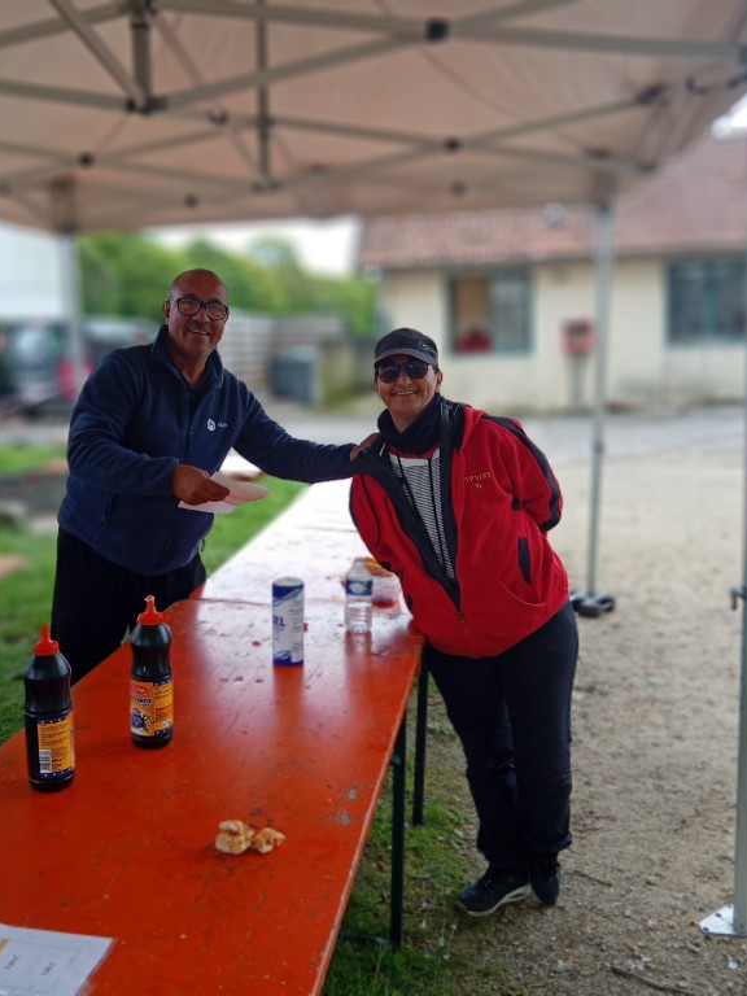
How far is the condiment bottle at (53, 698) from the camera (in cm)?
179.1
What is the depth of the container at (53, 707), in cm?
179.1
